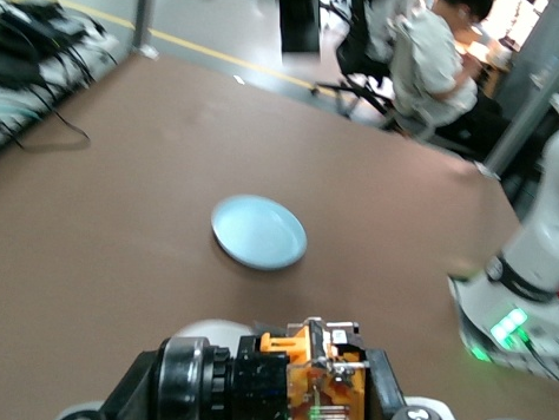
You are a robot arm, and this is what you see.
Please tell me the depth of pixel (486, 317) as seen from the camera.
a. 873 millimetres
b. 1519 millimetres
a

Please tell me the depth of the orange switch at (307, 398) as seen from the camera.
a. 268 millimetres
b. 138 millimetres
b

Please tell me the depth of pixel (456, 188) as seen from the camera.
a. 746 millimetres
b. 1352 millimetres
c. 2449 millimetres
d. 412 millimetres
b

Please tell me the depth of pixel (484, 169) as seen from the camera.
a. 967 millimetres
b. 1518 millimetres
c. 616 millimetres
d. 2383 millimetres
b

Please tell me the depth of pixel (140, 413) as seen from the camera.
a. 136 millimetres
b. 191 millimetres
a

Please tell me the depth of pixel (400, 366) as seen from the camera.
a. 1427 millimetres
b. 782 millimetres
b

Please determine whether pixel (236, 198) is closer to the camera than pixel (382, 149).
a. Yes
b. No
a

How much distance lies between pixel (382, 149) and the orange switch at (307, 398), point to point?
a. 1332 millimetres
b. 5365 millimetres
c. 2119 millimetres
d. 3372 millimetres
a

